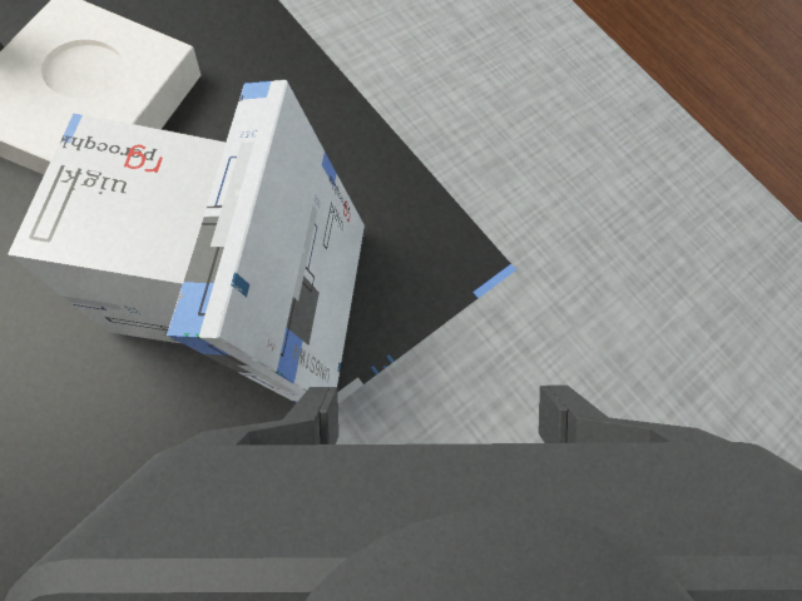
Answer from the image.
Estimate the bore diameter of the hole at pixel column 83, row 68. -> 3.6 cm.
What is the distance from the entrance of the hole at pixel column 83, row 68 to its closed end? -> 0.3 cm.
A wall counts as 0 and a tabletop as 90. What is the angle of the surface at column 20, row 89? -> 90 degrees.
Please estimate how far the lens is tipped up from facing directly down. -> 23 degrees.
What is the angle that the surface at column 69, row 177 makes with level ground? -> 0 degrees.
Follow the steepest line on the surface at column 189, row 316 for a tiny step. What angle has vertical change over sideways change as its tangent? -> 21 degrees.
